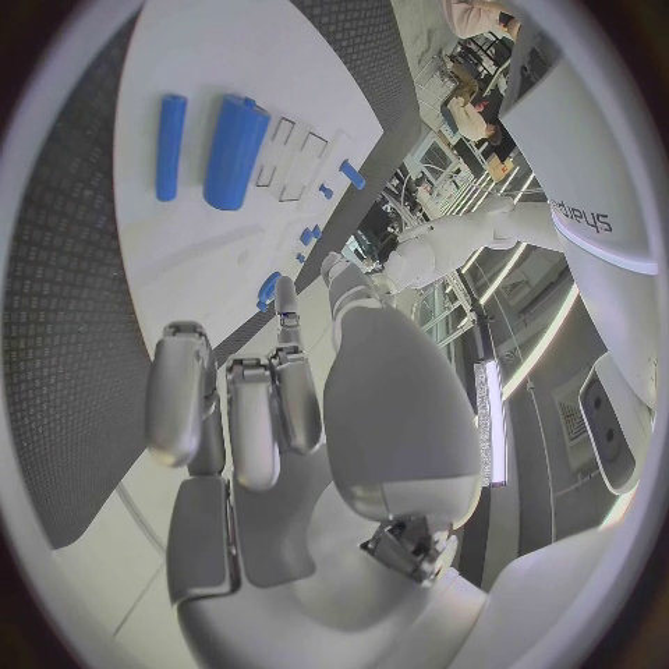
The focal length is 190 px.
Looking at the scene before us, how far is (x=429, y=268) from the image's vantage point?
0.359 meters

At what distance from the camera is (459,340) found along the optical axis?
8.293ft

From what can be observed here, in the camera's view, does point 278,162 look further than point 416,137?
No

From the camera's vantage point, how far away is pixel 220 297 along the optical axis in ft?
0.771

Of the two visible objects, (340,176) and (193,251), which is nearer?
(193,251)

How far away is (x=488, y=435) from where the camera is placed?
445mm

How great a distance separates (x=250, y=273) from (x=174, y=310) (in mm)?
129

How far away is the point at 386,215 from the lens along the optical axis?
5.277 ft

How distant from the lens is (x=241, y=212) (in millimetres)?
163

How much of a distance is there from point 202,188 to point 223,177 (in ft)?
0.102

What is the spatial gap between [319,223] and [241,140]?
0.290 metres

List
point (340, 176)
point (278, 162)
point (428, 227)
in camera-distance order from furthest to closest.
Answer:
point (428, 227) → point (340, 176) → point (278, 162)

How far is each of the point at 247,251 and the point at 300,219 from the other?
103 mm

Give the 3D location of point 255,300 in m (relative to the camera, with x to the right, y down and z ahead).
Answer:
(-0.148, -0.054, 0.365)

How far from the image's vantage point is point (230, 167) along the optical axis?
93 mm

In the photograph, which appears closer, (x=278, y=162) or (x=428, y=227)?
(x=278, y=162)

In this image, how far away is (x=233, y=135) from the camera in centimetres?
8.2

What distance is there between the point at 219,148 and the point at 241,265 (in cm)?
15.5

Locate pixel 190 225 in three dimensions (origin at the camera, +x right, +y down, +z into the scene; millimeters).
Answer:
(-114, -72, 121)

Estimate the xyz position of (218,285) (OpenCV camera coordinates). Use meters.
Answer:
(-0.139, -0.049, 0.211)

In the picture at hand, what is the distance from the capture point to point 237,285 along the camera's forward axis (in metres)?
0.257

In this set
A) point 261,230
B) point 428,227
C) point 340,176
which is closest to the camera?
point 261,230
